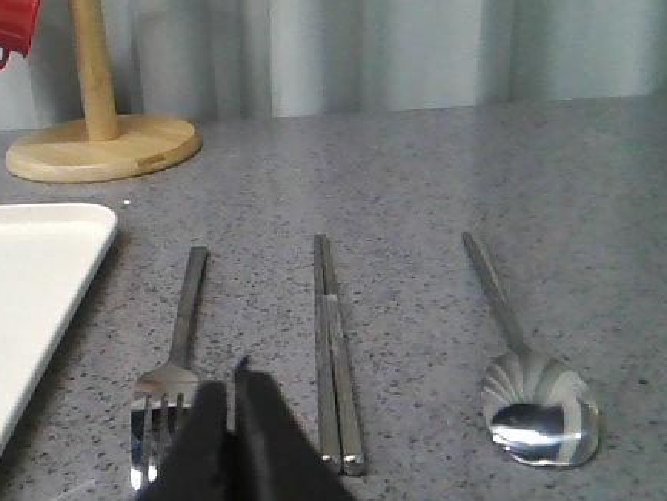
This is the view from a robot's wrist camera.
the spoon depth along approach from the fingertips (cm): 12.1
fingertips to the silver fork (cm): 16.3
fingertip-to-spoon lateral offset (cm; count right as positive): 10.2
